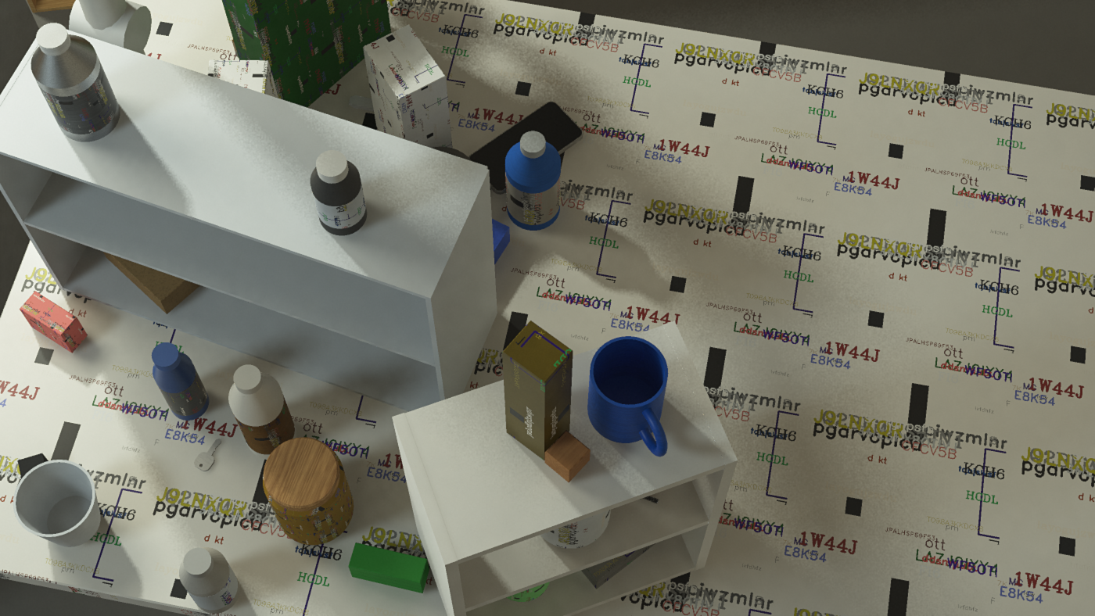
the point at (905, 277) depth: 2.0 m
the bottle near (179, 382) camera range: 1.8 m
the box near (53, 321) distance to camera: 1.9 m
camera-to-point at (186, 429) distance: 1.9 m
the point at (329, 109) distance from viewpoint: 2.1 m
